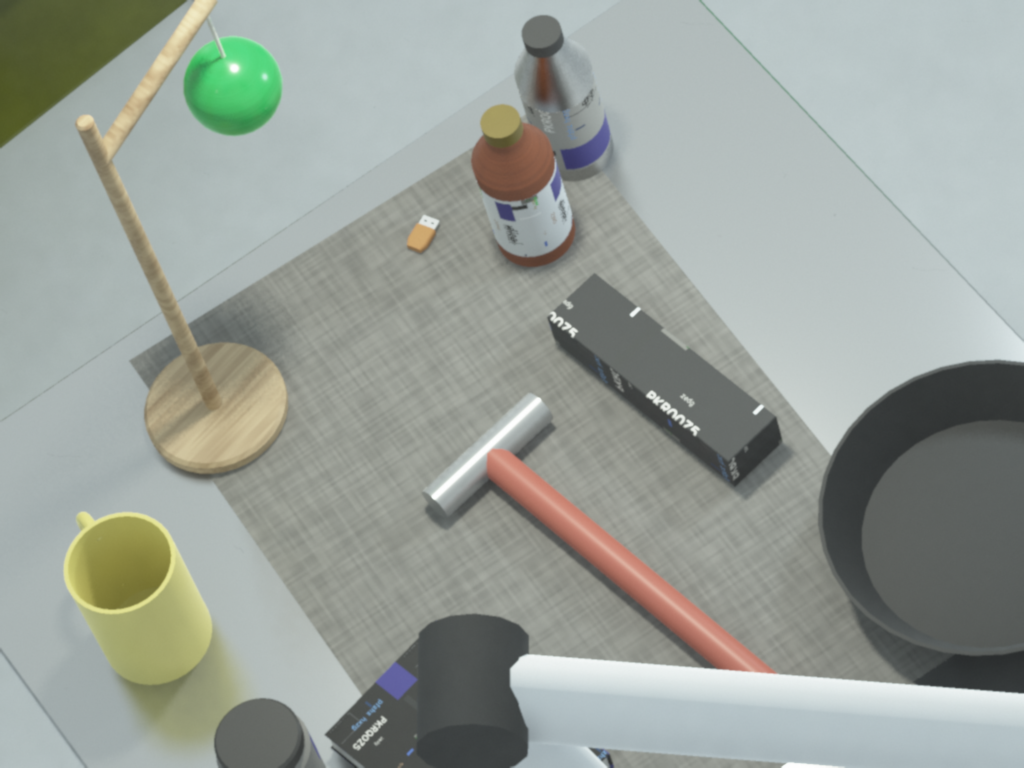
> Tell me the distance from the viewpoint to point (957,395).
around 323 cm
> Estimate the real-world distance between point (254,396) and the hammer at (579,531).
around 29 cm
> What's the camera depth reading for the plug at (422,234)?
around 341 cm
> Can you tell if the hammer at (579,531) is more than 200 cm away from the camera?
yes
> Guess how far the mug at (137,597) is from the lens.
around 329 cm
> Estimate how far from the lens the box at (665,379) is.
around 327 cm
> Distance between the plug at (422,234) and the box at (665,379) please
around 25 cm
